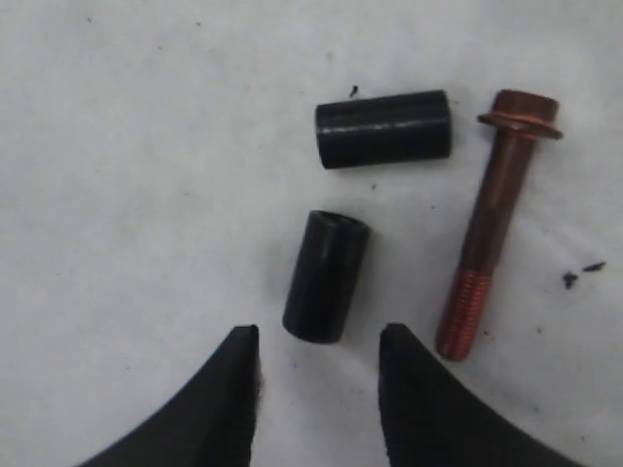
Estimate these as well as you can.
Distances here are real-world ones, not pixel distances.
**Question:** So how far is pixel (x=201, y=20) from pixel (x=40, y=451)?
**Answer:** About 0.160m.

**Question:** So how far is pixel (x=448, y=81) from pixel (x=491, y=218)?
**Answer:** About 0.039m.

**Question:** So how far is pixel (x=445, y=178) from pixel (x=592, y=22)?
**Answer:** About 0.053m.

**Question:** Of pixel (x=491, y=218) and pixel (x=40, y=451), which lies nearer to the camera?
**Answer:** Pixel (x=491, y=218).

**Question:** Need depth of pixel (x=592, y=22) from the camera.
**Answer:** About 0.124m.

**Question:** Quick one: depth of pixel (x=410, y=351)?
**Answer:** About 0.097m.

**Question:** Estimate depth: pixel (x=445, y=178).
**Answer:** About 0.136m.

